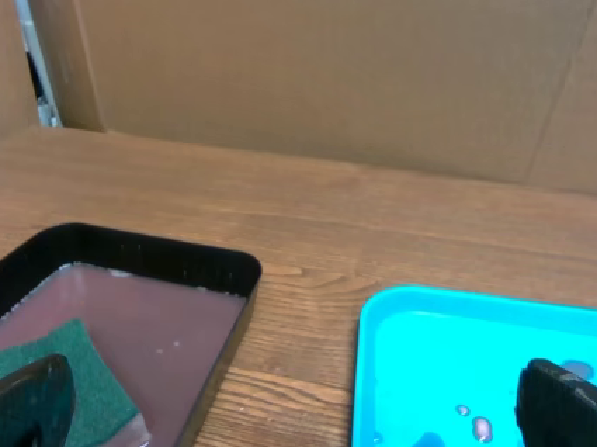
Depth to the green sponge, please. Answer in meters. Tell me briefly. -> The camera is 0.242 metres from the green sponge.
How far are you from the tray located at <450, 342>? Measure from the fingertips. Answer in meters. Tell me briefly. -> About 0.272 metres straight-line.
For a straight-on approach to the green sponge, what lateral and vertical repositioning does the gripper need first in meters? Tell me briefly. -> It needs 0.101 metres left and 0.127 metres down.
